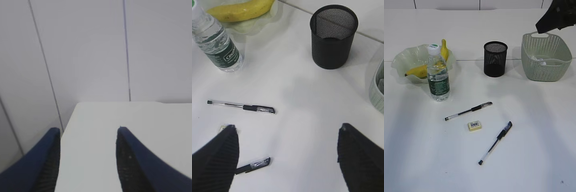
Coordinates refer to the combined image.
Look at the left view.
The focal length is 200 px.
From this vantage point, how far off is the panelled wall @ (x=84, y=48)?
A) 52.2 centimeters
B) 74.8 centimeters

B

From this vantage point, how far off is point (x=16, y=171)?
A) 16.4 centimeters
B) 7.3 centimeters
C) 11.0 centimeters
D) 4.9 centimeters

B

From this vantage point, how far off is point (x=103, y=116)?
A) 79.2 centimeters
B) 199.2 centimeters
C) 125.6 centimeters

A

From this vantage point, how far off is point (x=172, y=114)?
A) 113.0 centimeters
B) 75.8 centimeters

B

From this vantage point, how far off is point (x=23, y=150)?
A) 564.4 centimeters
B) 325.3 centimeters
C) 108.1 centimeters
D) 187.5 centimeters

C

